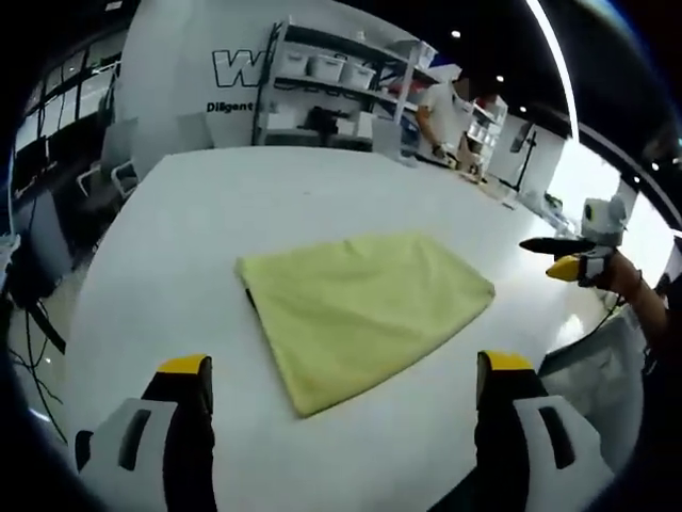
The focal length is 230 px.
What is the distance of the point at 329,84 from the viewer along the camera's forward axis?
1682 mm

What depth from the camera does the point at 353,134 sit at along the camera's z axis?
2.285 metres

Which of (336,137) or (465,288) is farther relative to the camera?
(336,137)

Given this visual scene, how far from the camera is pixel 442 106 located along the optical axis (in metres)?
1.271

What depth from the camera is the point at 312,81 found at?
1.606m

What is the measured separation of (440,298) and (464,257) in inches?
6.89

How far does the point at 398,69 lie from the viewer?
2273 millimetres

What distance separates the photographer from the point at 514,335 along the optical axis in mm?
278

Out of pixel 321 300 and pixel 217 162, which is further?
pixel 217 162

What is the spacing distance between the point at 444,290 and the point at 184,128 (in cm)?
193.8

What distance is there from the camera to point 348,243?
373mm

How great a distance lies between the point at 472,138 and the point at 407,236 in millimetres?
4045

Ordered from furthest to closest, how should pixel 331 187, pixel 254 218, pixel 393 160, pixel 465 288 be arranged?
pixel 393 160 → pixel 331 187 → pixel 254 218 → pixel 465 288

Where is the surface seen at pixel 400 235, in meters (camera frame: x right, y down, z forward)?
(0.109, -0.041, 0.447)

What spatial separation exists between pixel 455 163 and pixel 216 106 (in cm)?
239.2

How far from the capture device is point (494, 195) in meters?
1.187

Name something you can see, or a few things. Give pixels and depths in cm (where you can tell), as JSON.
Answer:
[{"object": "white storage shelves", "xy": [330, 86]}, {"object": "round white table", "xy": [213, 213], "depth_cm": 38.2}]

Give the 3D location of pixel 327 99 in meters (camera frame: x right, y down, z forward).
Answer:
(-0.227, -1.935, 2.326)
